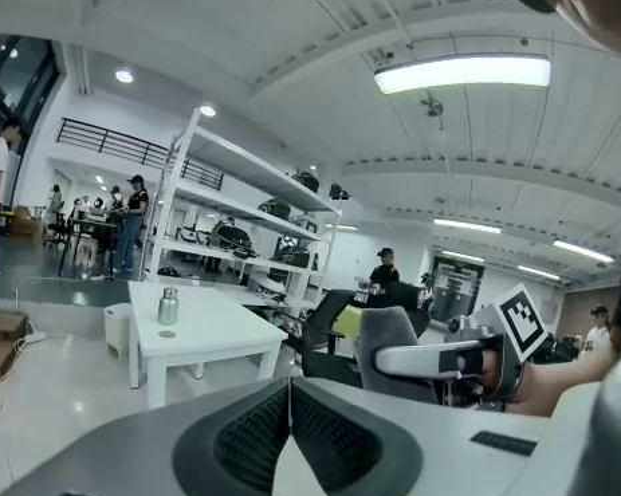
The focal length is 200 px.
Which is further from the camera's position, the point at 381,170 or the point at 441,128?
the point at 381,170

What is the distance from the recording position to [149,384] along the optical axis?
42.0 cm

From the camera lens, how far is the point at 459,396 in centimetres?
15.2

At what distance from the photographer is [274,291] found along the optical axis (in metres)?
2.055

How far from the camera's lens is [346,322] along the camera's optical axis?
2689 millimetres

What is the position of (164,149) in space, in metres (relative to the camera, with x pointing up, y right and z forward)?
(3.511, -4.752, 5.607)

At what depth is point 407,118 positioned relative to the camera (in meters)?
2.026

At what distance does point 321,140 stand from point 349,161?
661mm

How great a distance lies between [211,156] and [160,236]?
95.4 cm

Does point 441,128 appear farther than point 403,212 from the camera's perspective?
No

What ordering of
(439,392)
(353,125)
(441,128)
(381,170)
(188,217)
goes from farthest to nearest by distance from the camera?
(188,217) > (381,170) > (353,125) > (441,128) > (439,392)

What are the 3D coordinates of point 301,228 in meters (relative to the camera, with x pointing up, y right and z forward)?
(0.206, -0.096, 2.133)

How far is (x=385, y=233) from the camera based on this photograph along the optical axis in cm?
570.1

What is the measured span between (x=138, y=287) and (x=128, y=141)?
698.3 centimetres

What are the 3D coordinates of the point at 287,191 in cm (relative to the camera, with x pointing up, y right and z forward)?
(64.7, -24.8, 227.2)

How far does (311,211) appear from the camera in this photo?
294.6 cm

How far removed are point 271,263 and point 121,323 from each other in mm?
1402

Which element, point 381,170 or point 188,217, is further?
point 188,217

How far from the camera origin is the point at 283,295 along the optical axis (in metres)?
2.123

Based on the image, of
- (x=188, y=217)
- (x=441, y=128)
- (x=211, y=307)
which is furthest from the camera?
(x=188, y=217)

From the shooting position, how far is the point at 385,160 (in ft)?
9.873

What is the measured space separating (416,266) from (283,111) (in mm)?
4724

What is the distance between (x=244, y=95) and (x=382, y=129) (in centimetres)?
163.7
